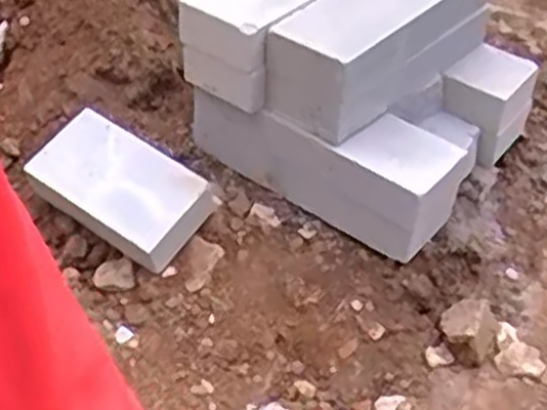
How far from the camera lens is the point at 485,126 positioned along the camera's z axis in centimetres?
177.6

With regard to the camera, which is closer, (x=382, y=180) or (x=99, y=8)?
(x=382, y=180)

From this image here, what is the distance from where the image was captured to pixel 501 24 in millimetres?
2684

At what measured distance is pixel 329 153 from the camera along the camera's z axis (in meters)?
1.647

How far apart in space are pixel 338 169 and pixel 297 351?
0.371m

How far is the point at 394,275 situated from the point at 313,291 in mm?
173

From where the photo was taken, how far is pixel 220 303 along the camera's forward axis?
165.5 centimetres

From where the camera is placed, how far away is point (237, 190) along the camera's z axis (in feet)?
5.906

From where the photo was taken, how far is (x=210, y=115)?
71.20 inches

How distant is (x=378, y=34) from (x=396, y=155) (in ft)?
0.826

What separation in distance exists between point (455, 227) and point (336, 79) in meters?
0.473

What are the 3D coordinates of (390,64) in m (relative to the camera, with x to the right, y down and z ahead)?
(0.248, -0.297, 1.724)

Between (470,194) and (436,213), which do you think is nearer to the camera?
(436,213)

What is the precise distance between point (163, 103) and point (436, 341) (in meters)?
0.796

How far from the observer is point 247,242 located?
1.719 meters

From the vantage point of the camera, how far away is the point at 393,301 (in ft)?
5.586

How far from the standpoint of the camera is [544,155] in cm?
205.3

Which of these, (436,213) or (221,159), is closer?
(436,213)

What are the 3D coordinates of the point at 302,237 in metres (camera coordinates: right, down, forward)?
(0.063, 0.069, 1.756)

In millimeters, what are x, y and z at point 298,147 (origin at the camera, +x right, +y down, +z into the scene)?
(52, -119, 1683)

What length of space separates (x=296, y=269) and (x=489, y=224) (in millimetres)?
473
